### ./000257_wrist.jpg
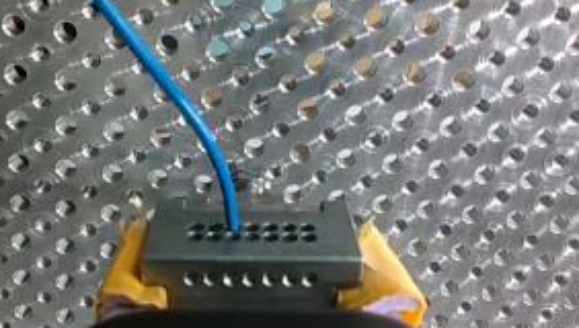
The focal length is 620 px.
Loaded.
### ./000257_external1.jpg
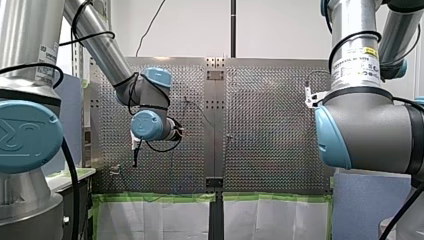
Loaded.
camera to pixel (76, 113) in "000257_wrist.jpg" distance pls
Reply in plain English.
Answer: Measured from the camera, pixel (76, 113) in "000257_wrist.jpg" is 25.4 cm away.
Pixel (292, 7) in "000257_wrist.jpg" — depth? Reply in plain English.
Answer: The range from the camera to pixel (292, 7) in "000257_wrist.jpg" is 24.0 cm.
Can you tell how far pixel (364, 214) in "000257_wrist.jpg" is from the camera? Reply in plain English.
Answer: Pixel (364, 214) in "000257_wrist.jpg" sits 28.2 cm from the camera.
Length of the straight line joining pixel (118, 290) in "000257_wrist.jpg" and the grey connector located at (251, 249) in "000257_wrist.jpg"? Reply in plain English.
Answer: The distance from pixel (118, 290) in "000257_wrist.jpg" to the grey connector located at (251, 249) in "000257_wrist.jpg" is 2.8 cm.
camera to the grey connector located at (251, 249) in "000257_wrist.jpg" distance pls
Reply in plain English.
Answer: The camera is separated from the grey connector located at (251, 249) in "000257_wrist.jpg" by 12.8 cm.
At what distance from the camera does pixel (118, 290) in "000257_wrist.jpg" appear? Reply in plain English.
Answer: From where the picture was taken, pixel (118, 290) in "000257_wrist.jpg" is about 12.3 cm away.
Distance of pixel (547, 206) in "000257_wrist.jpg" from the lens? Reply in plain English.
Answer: Pixel (547, 206) in "000257_wrist.jpg" has a depth from the camera of 28.5 cm.
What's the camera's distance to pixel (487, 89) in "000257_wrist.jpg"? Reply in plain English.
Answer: Judging by eye, pixel (487, 89) in "000257_wrist.jpg" is 26.0 cm from the camera.
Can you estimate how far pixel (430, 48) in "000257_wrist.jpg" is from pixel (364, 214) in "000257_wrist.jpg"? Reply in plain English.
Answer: The distance separating pixel (364, 214) in "000257_wrist.jpg" and pixel (430, 48) in "000257_wrist.jpg" is roughly 7.9 cm.
